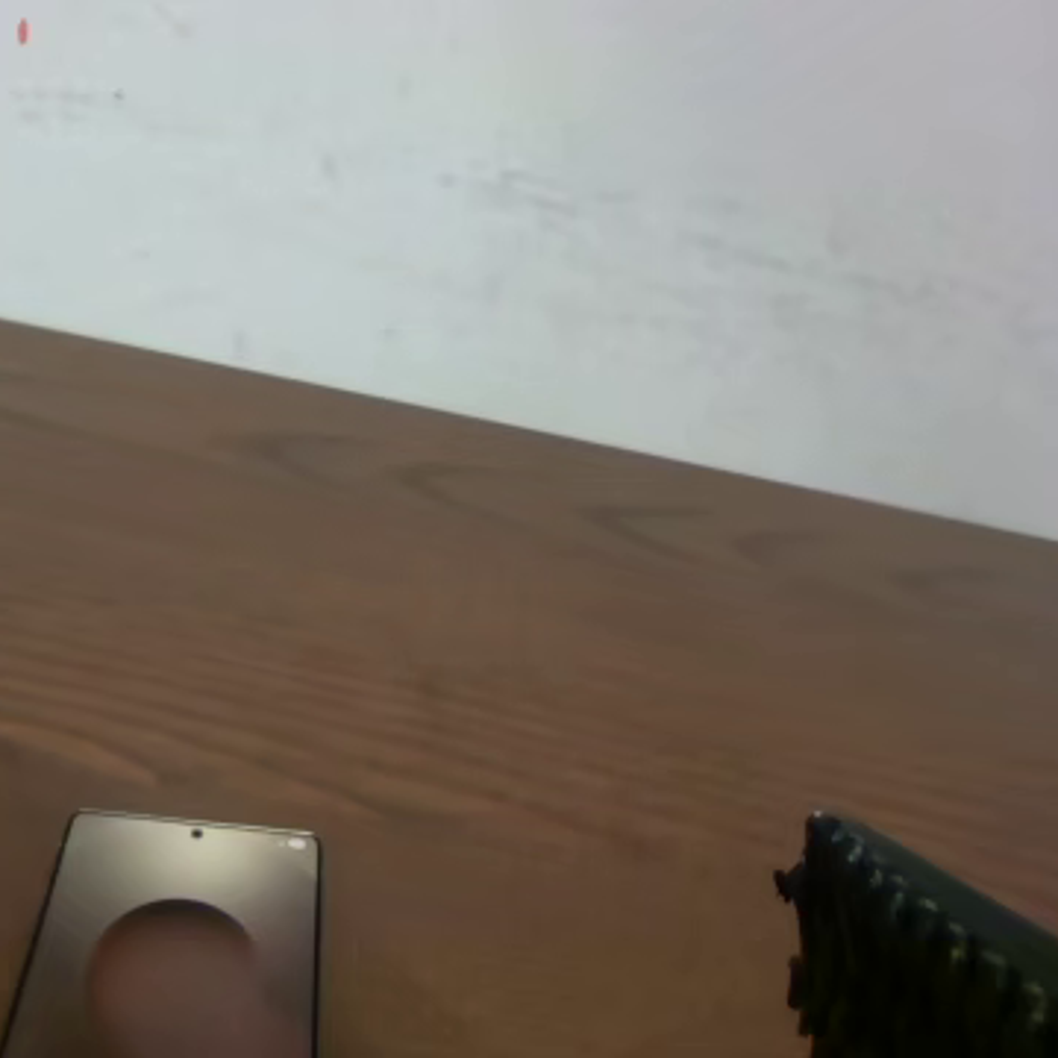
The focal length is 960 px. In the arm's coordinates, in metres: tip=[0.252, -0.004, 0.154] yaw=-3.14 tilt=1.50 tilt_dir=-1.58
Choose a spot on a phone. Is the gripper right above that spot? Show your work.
Phone: pixel (171, 965)
Spot straight below the gripper: below the image
Error right in the image ≈ -0.023 m
Error up in the image ≈ 0.098 m
Image right, in the arm's axes = (cos(yaw), sin(yaw)) = (cos(-3.14), sin(-3.14)) = (-1.000, -0.002)
Image up, in the arm's axes = (-sin(yaw), cos(yaw)) = (0.002, -1.000)
Move = error right × image right + error up × image up = -0.023 × (-1.000, -0.002) + 0.098 × (0.002, -1.000) = (0.023, -0.098) m
Goal = tip + move = (0.252, -0.004) + (0.023, -0.098) = (0.275, -0.102) m
Length of the move = √(0.023² + (-0.098)²) = 0.101 m
Lined up (within 0.02 m)? 0.101 ≥ 0.02, so no
